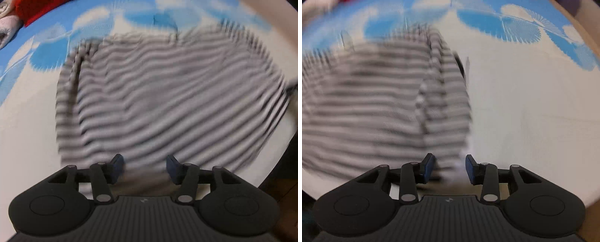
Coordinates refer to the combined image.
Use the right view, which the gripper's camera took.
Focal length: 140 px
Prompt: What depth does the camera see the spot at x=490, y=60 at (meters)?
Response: Maybe 0.252 m.

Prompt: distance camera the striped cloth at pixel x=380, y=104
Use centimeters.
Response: Roughly 16.7 cm from the viewpoint.

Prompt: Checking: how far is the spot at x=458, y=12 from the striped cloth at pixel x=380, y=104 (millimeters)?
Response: ~372 mm

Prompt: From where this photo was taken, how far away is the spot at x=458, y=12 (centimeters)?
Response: It's about 32.3 cm away.

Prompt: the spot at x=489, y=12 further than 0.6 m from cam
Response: no

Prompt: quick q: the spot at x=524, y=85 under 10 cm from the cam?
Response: no

